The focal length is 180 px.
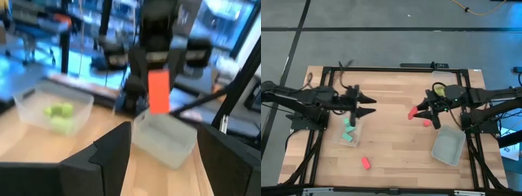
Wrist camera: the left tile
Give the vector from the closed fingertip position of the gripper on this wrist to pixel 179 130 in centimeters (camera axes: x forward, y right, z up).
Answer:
(49.5, 15.0, -9.4)

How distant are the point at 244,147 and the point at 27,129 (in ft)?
1.988

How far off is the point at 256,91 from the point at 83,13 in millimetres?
3477

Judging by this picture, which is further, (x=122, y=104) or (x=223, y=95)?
(x=122, y=104)

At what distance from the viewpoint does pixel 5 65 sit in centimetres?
277.0

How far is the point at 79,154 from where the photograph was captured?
0.223ft

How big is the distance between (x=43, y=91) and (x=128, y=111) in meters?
0.322

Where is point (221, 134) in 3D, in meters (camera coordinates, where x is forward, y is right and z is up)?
(0.080, 0.044, -0.018)

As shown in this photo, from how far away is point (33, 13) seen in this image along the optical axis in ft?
6.061

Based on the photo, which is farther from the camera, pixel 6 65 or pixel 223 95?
pixel 6 65

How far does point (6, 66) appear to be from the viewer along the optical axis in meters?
2.746

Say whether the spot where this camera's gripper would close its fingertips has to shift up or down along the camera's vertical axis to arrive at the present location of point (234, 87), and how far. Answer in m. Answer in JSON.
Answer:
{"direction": "up", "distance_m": 0.061}

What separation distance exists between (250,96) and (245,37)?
1.106 metres

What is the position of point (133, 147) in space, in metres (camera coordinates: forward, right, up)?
(0.578, 0.013, -0.162)

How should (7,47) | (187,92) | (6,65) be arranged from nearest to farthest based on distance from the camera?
(187,92), (6,65), (7,47)

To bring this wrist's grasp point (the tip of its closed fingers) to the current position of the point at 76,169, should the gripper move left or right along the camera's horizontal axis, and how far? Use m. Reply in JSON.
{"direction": "left", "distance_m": 0.035}

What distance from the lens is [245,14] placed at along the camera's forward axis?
2.899m

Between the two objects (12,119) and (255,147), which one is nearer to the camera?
(12,119)

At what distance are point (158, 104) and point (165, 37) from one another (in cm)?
12.9

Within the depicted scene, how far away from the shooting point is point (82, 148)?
1.753 feet

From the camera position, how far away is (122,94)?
0.801 m

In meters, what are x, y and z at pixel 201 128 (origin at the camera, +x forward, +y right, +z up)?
(0.093, 0.039, -0.017)

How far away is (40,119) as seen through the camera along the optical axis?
55.9 cm

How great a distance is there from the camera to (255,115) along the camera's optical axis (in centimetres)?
302.9

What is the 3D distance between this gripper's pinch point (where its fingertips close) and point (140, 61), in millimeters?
212

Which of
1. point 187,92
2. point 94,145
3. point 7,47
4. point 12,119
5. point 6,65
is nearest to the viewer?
point 94,145

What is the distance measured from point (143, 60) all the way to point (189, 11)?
3.213 feet
